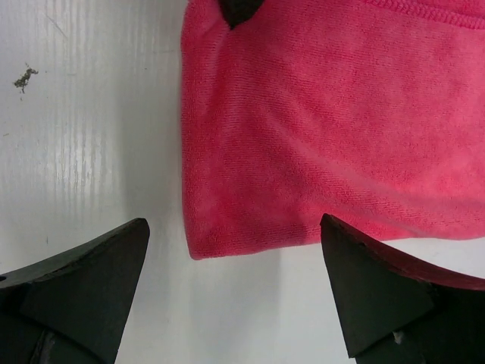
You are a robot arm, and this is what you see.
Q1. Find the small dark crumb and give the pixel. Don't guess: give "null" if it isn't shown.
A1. <25, 76>

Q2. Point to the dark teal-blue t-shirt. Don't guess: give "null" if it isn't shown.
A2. null

